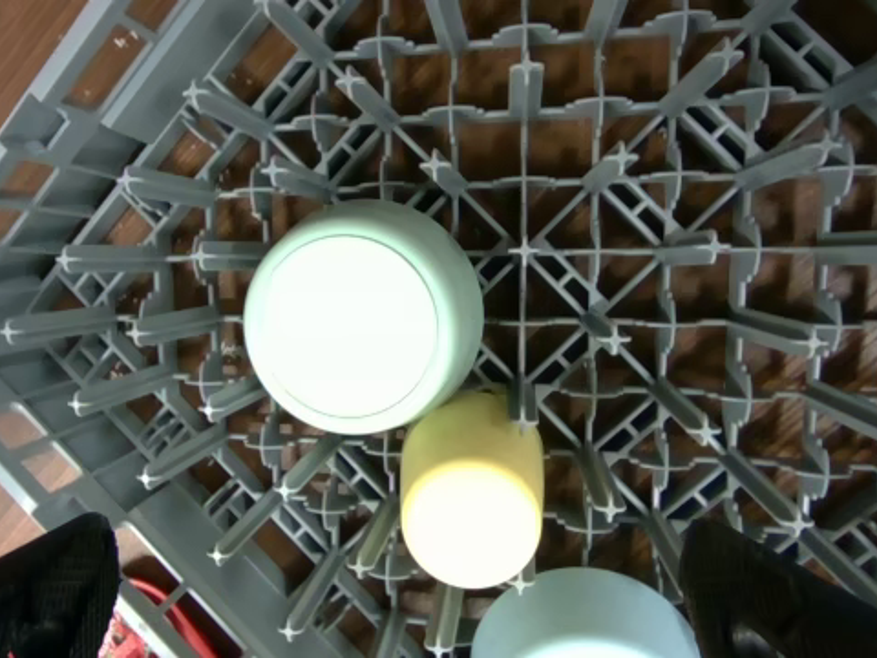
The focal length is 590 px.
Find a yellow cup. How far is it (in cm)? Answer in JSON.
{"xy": [470, 459], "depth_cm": 24.2}
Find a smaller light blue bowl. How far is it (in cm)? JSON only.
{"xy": [589, 613], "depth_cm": 27.9}
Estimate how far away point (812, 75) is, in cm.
29.1
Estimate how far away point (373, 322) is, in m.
0.260
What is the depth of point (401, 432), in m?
0.349
